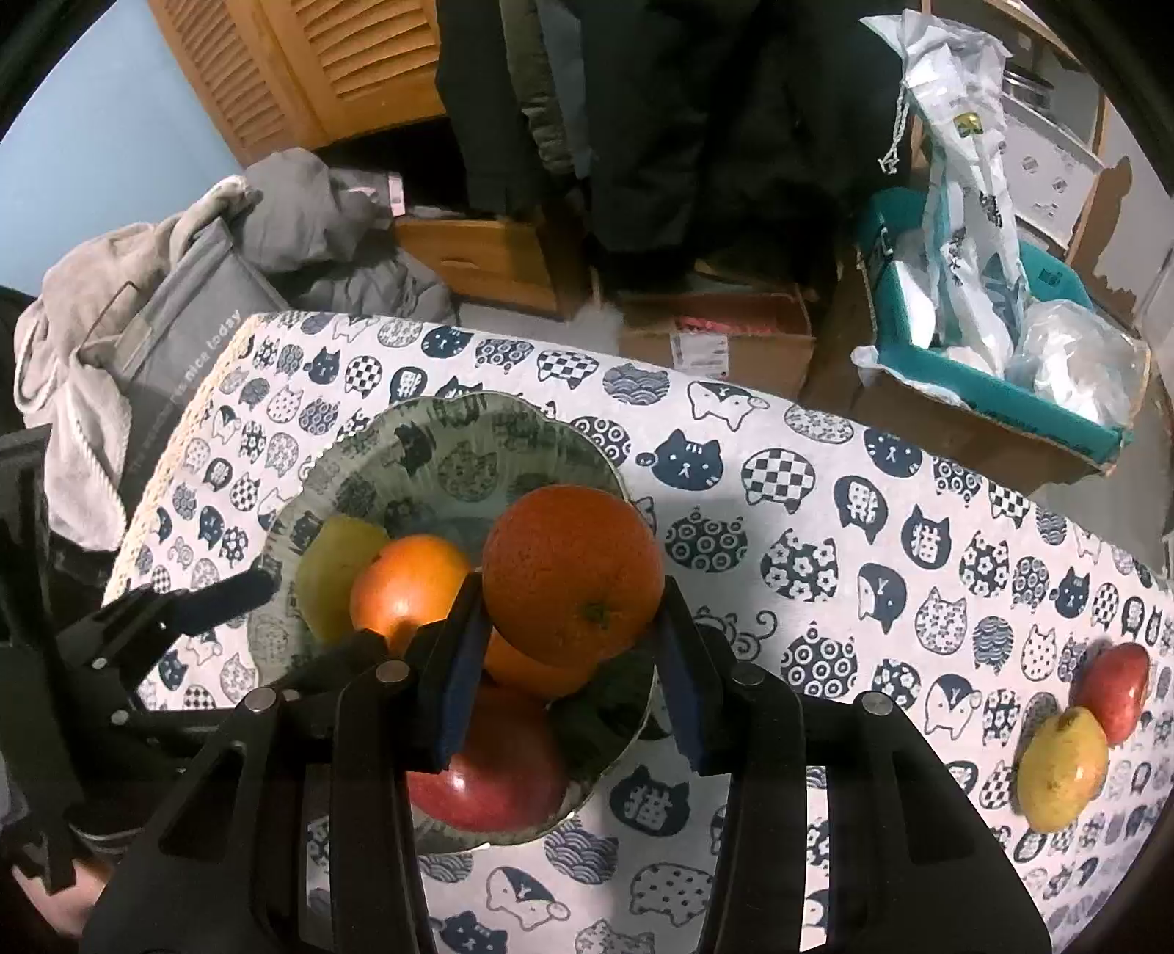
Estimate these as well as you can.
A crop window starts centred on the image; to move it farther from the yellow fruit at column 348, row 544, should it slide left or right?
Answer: Right.
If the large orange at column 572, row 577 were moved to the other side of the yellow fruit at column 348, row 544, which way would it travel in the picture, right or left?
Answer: Left.
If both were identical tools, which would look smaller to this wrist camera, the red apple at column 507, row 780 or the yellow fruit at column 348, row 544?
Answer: The yellow fruit.
